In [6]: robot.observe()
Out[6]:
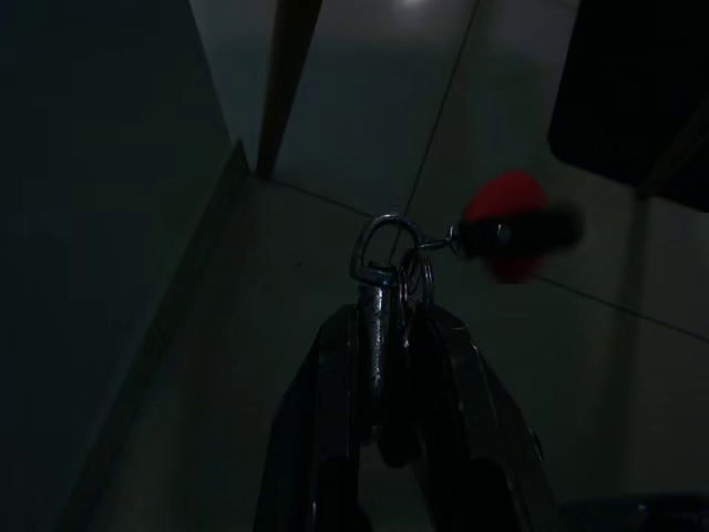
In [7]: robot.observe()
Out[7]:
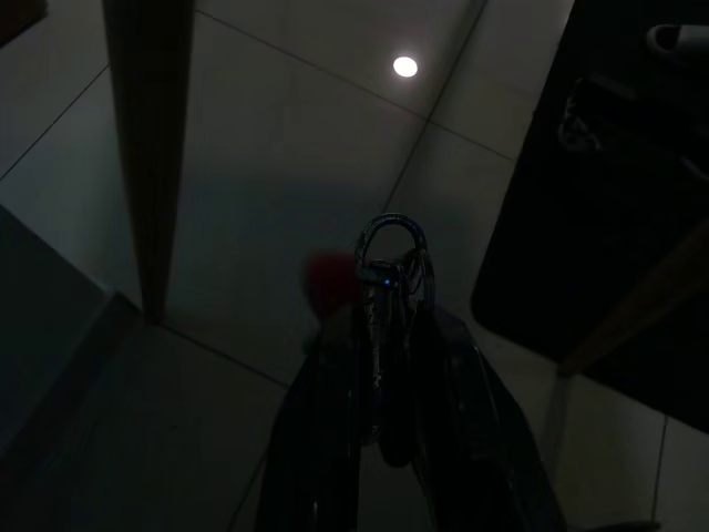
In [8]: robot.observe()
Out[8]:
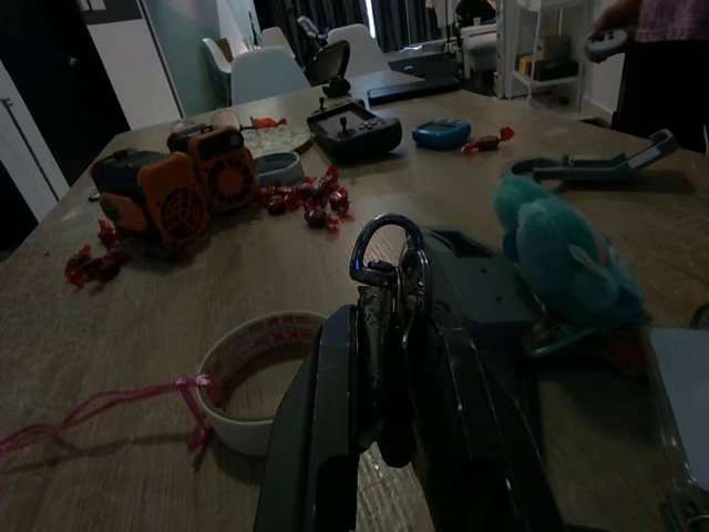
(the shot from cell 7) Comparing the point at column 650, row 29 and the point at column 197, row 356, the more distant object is the point at column 650, row 29.
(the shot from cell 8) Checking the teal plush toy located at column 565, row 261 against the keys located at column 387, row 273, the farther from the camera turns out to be the teal plush toy.
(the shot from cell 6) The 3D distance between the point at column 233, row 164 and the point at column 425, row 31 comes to 457 millimeters.
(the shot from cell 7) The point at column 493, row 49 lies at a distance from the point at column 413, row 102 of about 244 millimeters.
